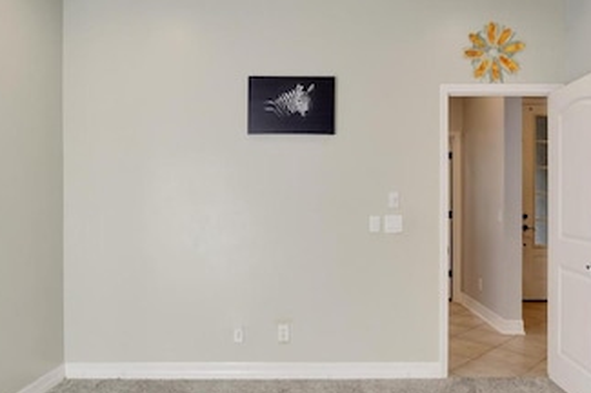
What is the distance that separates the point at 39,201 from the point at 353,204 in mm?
2088

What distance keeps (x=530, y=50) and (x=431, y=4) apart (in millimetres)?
771

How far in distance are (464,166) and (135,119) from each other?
3.65 m

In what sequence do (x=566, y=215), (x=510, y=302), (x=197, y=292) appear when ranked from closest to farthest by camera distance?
(x=566, y=215) → (x=197, y=292) → (x=510, y=302)

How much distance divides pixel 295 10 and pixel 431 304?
2312 mm

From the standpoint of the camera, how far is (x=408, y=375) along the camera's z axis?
3339 millimetres

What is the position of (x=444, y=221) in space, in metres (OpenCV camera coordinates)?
(1.07, 0.17, 3.29)

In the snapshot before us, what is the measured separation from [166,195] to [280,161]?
33.6 inches

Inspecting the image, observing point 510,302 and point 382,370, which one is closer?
point 382,370

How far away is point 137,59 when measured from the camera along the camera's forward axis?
3.35 meters

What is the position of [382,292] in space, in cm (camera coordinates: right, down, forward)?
(63, 67, 335)

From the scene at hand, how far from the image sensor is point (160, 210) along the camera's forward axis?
3.41 metres

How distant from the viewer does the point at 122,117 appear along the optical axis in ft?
11.1

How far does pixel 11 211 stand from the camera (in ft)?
9.58

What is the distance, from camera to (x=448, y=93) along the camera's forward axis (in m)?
3.24

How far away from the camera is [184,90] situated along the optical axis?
335cm

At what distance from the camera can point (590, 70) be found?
2.88 meters

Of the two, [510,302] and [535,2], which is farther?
[510,302]

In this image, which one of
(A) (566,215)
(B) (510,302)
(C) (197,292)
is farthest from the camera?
(B) (510,302)

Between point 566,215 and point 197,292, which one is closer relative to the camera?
point 566,215

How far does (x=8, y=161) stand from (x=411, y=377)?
295 cm

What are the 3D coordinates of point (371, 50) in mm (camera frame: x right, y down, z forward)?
(555, -1055, 3266)

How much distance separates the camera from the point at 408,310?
10.9 ft
